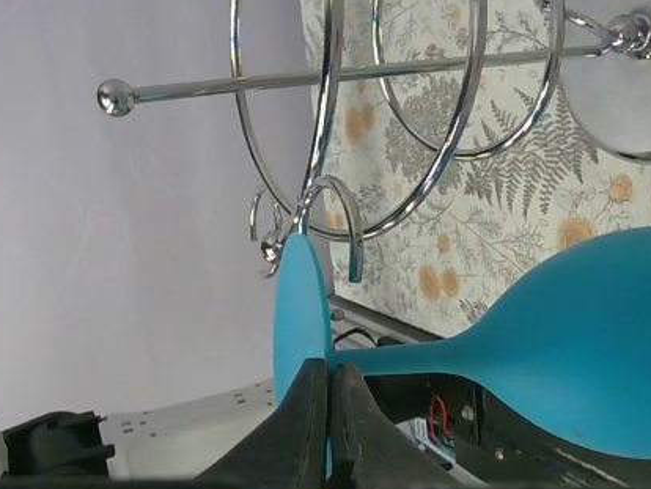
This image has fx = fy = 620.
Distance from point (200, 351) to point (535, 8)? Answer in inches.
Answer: Roughly 25.0 inches in a straight line.
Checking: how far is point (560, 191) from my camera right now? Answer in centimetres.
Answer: About 45.1 centimetres from the camera.
